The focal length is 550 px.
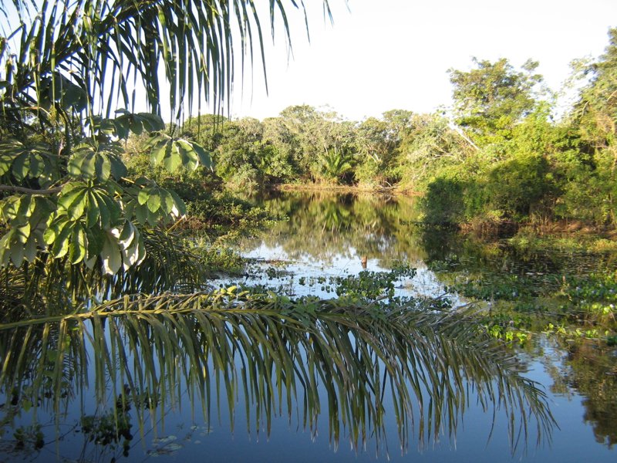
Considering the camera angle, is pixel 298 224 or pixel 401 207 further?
pixel 401 207

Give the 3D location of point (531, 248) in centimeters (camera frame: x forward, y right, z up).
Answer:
(1452, 588, -44)

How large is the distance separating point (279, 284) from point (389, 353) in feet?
26.0

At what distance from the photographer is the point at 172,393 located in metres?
1.80

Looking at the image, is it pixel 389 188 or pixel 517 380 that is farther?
pixel 389 188

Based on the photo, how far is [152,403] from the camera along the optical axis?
1.78 metres

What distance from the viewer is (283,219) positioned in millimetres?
20969

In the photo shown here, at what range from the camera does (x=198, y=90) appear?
2.03 m

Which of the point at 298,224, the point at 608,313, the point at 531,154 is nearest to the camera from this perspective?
the point at 608,313

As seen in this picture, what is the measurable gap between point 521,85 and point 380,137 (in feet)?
54.8

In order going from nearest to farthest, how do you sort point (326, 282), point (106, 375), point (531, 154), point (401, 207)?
point (106, 375)
point (326, 282)
point (531, 154)
point (401, 207)

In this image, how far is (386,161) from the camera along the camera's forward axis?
41.7 meters

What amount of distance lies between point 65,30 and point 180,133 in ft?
1.92

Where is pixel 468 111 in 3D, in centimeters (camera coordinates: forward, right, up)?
(2205, 643, 482)

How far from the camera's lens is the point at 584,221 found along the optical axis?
660 inches

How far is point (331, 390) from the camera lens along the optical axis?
1.97 metres

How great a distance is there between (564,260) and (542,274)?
5.93 feet

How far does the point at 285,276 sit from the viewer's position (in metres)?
10.7

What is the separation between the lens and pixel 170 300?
6.93ft

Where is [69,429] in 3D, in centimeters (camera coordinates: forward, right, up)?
(433, -188, -156)

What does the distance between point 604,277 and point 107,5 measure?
10222 mm

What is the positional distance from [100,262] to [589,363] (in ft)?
17.4

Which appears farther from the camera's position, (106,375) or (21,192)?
(106,375)
